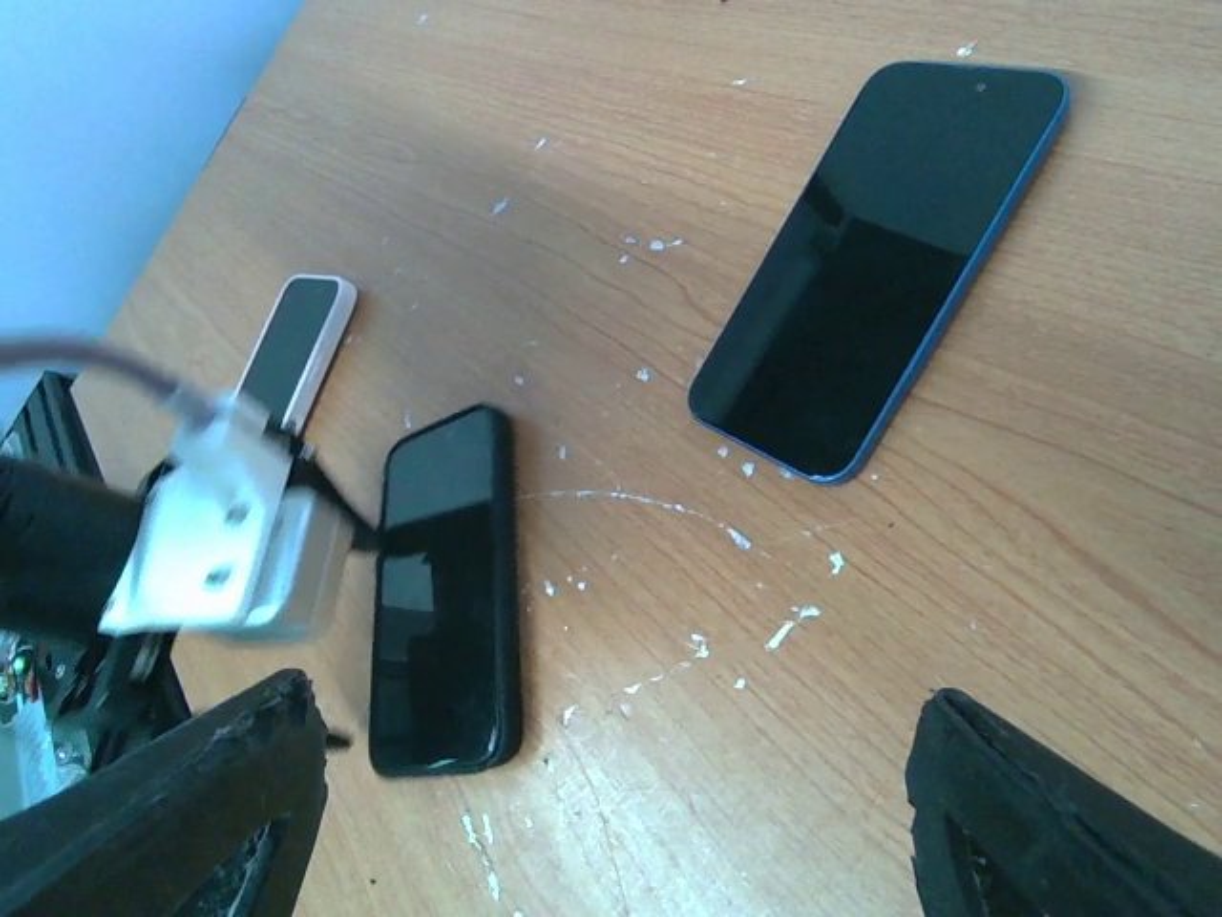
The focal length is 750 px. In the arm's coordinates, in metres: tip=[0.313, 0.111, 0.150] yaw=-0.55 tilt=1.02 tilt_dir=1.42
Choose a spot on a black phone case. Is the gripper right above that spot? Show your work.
Black phone case: at (503, 749)
Spot straight below the gripper: (902, 749)
Gap right in the image ≈ -0.139 m
Gap up in the image ≈ 0.003 m
Image right, in the arm's axes = (cos(yaw), sin(yaw)) = (cos(-0.55), sin(-0.55)) = (0.853, -0.523)
Image up, in the arm's axes = (-sin(yaw), cos(yaw)) = (0.523, 0.853)
Move = gap right × image right + gap up × image up = -0.139 × (0.853, -0.523) + 0.003 × (0.523, 0.853) = (-0.117, 0.075) m
Target = tip + move = (0.313, 0.111) + (-0.117, 0.075) = (0.196, 0.186) m
Distance to move = √((-0.117)² + 0.075²) = 0.139 m
Lined up (within 0.02 m)? 0.139 ≥ 0.02, so no
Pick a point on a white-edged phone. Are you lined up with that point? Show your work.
White-edged phone: at (316, 304)
Spot straight below the gripper: (902, 749)
Gap right in the image ≈ -0.293 m
Gap up in the image ≈ 0.250 m
Image right, in the arm's axes = (cos(yaw), sin(yaw)) = (cos(-0.55), sin(-0.55)) = (0.853, -0.523)
Image up, in the arm's axes = (-sin(yaw), cos(yaw)) = (0.523, 0.853)
Move = gap right × image right + gap up × image up = -0.293 × (0.853, -0.523) + 0.250 × (0.523, 0.853) = (-0.119, 0.366) m
Target = tip + move = (0.313, 0.111) + (-0.119, 0.366) = (0.194, 0.477) m
Distance to move = √((-0.119)² + 0.366²) = 0.385 m
Lined up (within 0.02 m)? 0.385 ≥ 0.02, so no
